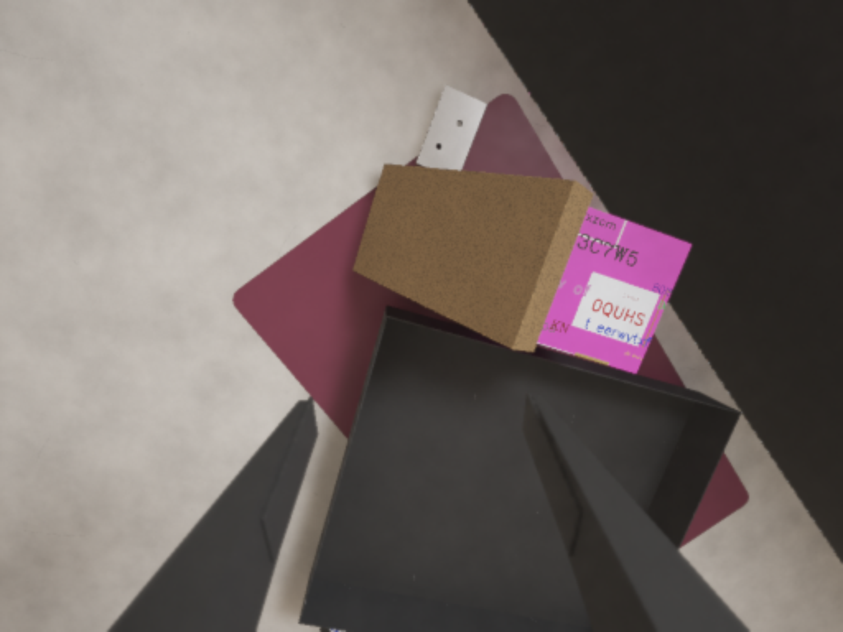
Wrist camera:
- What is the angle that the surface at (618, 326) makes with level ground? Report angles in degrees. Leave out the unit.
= 0
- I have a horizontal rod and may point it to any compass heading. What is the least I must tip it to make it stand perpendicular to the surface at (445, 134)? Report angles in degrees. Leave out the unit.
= 89
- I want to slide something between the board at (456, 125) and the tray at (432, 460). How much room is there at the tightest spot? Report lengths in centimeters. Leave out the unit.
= 14
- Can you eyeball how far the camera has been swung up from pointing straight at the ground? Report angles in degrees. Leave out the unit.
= 12
